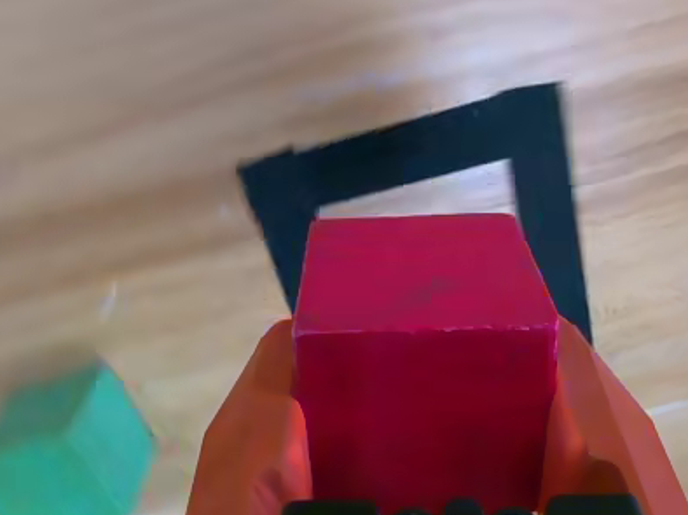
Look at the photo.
If you stretched a string from the red cube at [421, 351] straight to point [517, 468], how long would it be?
Answer: Best guess: 2.9 centimeters.
am i right that point [643, 58] is further from camera than point [517, 468]
Reply YES or NO.
Answer: YES
depth of the red cube at [421, 351]
Answer: 10.8 centimeters or so.
Which one is farther, camera-wise: point [191, 121] or point [405, 430]?
Answer: The farther one is point [191, 121].
Has point [131, 508] got more than 10 centimeters of space between it and the camera? Reply YES or NO.
Answer: YES
Tell me how far into the scene point [683, 37] sits, measured from the camera.
Answer: About 20.2 centimeters.
Find the distance between point [156, 28] and the camera.
Answer: It's about 20.4 centimeters away.
